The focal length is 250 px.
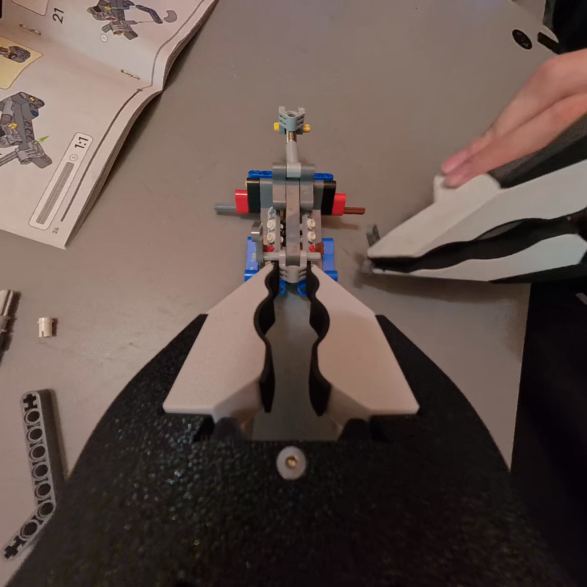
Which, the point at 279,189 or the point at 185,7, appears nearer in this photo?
the point at 279,189

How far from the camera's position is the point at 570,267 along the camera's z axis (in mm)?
132

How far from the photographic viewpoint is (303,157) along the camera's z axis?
201mm

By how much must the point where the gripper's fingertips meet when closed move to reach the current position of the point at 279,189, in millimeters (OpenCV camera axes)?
(-8, -46, -11)

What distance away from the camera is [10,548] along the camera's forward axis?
10.4 cm

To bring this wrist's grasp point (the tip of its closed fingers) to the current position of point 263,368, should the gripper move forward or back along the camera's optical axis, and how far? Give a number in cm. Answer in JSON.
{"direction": "back", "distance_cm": 7.8}

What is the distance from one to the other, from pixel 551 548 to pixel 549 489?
0.109 feet

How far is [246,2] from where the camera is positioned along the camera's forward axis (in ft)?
0.74

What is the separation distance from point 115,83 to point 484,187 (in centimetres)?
23.4

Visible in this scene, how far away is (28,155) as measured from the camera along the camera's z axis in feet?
0.47

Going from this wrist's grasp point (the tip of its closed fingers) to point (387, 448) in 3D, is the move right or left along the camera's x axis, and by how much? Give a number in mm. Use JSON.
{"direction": "right", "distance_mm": 20}

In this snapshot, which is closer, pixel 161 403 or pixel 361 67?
pixel 161 403

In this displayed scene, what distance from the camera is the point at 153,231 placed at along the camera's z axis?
0.16m

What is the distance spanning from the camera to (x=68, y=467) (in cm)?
12.0

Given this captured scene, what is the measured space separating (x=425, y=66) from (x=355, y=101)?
119 millimetres

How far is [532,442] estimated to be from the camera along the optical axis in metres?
0.19

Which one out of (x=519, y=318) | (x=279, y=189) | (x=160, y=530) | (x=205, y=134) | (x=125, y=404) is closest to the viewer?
(x=160, y=530)

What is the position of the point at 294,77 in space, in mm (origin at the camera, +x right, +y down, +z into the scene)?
(1, -192, 219)

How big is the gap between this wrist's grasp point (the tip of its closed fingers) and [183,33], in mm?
208

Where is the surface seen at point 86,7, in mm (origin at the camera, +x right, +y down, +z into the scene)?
(-142, -196, 169)

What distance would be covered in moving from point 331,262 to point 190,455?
0.13 m

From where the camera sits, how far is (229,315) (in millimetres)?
96

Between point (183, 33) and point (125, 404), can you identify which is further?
point (183, 33)

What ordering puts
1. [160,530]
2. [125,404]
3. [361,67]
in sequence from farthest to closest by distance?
[361,67] → [125,404] → [160,530]

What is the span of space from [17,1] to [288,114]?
196 millimetres

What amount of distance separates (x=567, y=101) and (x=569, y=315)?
20.2 centimetres

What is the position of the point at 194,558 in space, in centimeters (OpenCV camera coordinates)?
(-1.6, 4.2, 3.9)
